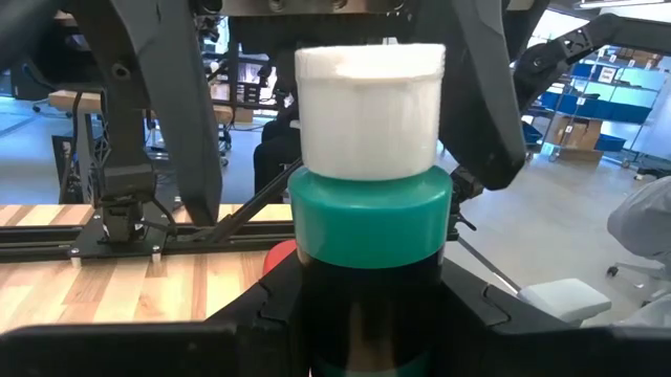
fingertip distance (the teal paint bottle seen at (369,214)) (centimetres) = 5.2
